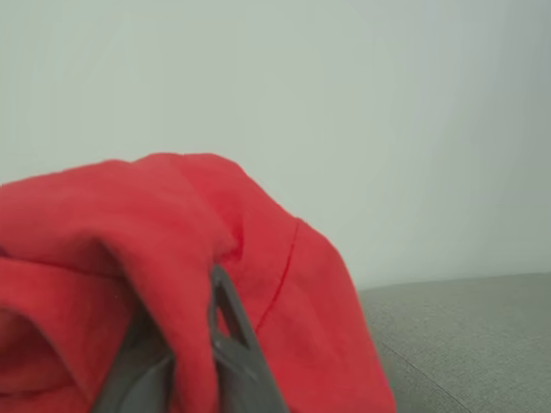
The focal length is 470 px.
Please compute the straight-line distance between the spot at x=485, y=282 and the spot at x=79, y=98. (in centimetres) About 73.2 centimetres, straight-line.
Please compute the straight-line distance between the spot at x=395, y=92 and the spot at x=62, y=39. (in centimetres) About 46.2 centimetres, straight-line.
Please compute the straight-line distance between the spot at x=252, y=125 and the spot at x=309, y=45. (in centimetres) About 12.0 centimetres, straight-line.
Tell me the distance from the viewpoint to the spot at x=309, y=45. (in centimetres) Somewhere near 61.7 centimetres.
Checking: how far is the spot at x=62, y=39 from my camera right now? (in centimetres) 46.0 centimetres or so.
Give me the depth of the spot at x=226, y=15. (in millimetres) Close to 548 millimetres.
